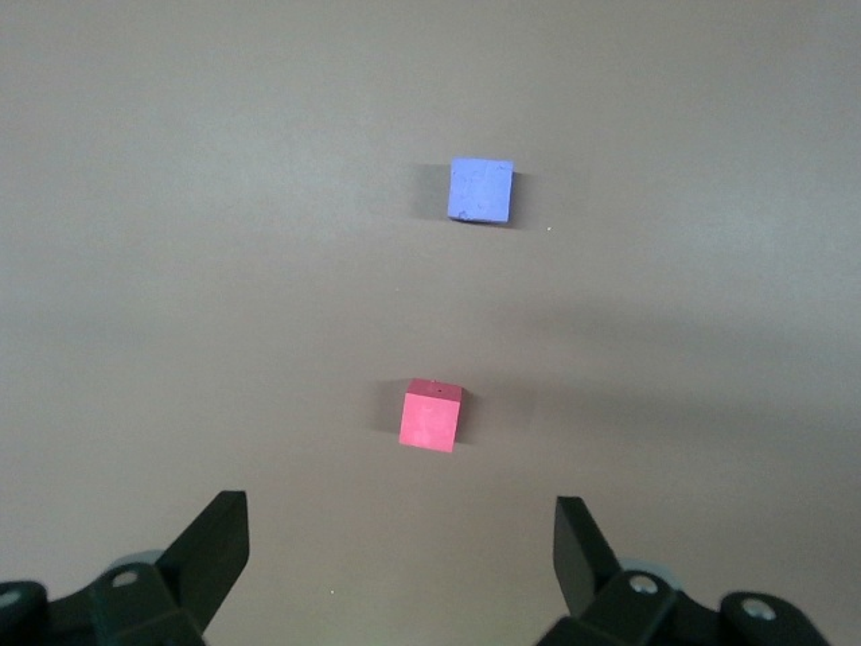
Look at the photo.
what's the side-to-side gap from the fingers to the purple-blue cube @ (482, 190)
Probably 5.7cm right.
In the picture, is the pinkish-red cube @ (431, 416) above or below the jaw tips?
In the picture, the pinkish-red cube @ (431, 416) is above the jaw tips.
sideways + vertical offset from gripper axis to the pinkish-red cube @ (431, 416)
Go 0.6cm right and 6.8cm down.
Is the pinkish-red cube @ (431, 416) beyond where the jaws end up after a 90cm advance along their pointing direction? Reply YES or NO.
NO
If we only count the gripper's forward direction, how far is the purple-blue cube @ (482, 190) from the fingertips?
The purple-blue cube @ (482, 190) is 37.6cm ahead.
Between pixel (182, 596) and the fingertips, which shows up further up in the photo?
In the photo, the fingertips appear further up.
